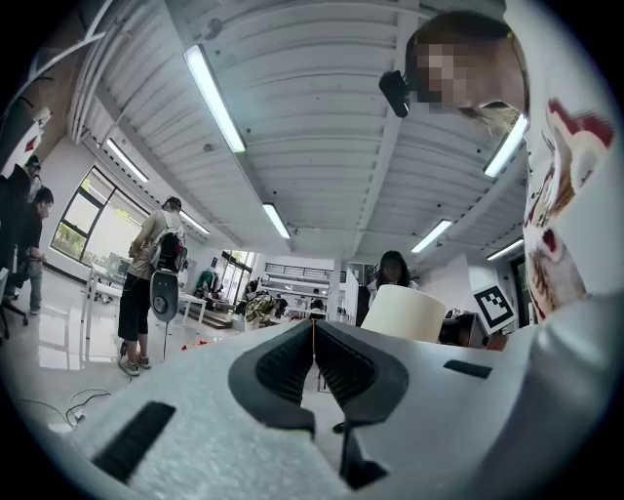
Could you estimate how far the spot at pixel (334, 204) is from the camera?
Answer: Approximately 2.70 m.
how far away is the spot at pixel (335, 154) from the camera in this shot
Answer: Approximately 1.76 m.
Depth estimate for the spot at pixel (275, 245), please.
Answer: Approximately 4.94 m.
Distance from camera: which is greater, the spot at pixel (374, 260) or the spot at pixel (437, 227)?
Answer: The spot at pixel (374, 260).
